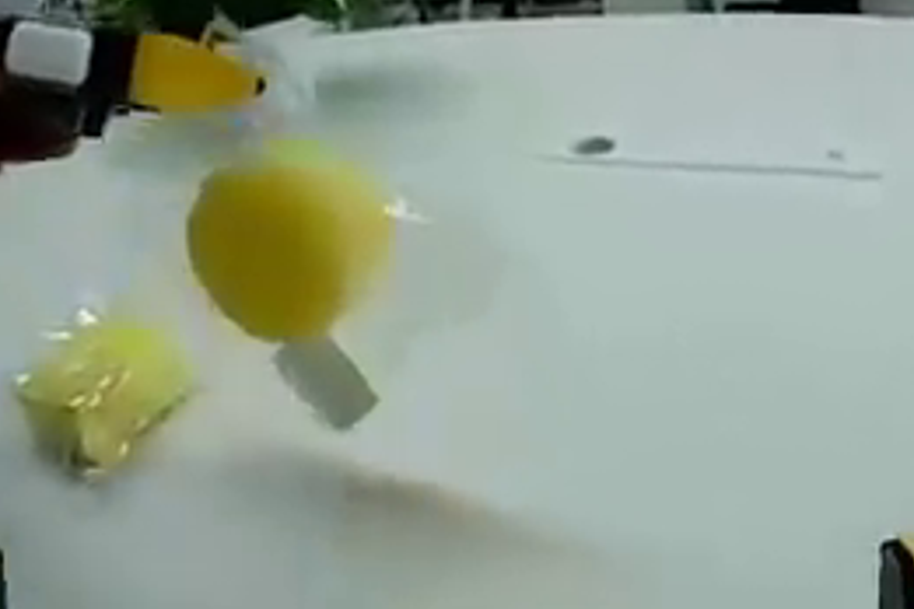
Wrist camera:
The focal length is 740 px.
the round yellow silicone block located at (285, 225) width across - 0.076m
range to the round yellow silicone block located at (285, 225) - 0.265m
